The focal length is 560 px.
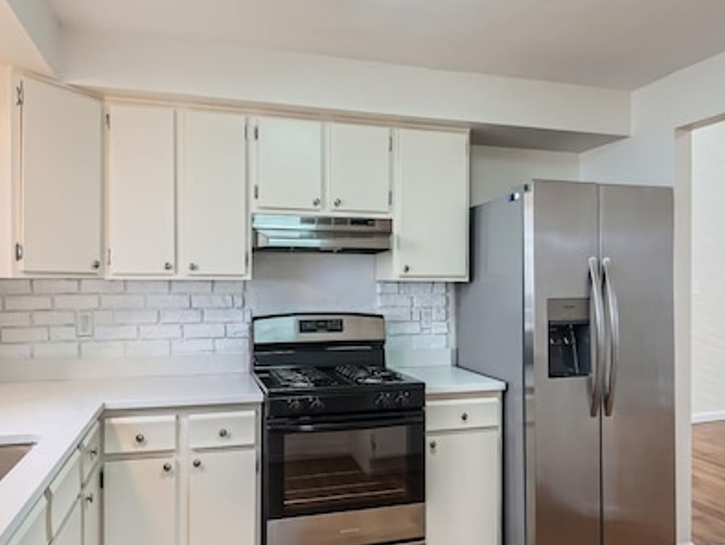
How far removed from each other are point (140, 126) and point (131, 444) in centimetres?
139

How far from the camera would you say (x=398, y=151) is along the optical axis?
2.88m

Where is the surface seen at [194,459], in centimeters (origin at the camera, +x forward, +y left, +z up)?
(229, 70, -78)

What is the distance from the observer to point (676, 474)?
285cm

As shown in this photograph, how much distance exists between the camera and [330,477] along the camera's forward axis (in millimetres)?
2402

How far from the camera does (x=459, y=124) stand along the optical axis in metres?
2.95

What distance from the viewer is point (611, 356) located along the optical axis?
8.54 feet

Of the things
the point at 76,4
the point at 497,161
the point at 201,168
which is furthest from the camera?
the point at 497,161

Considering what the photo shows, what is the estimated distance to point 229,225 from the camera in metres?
2.61

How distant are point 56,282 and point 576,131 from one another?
2.82 meters

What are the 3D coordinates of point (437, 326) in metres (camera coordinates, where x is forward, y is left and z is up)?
(3.29, -0.44, -0.33)

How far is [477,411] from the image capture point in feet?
8.88

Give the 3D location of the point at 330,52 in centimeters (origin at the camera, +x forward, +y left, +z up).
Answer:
(265, 15, 103)

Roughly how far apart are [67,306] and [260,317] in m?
0.92

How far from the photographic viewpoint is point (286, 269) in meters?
2.99

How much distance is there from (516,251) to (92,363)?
2.12 metres

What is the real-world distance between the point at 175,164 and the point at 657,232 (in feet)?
7.67

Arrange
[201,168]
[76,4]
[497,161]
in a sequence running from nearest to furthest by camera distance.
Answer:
[76,4] < [201,168] < [497,161]

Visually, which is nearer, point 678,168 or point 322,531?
point 322,531

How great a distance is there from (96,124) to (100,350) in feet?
3.51

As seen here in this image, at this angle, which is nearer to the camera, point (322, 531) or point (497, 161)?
point (322, 531)

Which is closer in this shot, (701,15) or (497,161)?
(701,15)

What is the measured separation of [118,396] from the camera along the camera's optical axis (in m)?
2.27
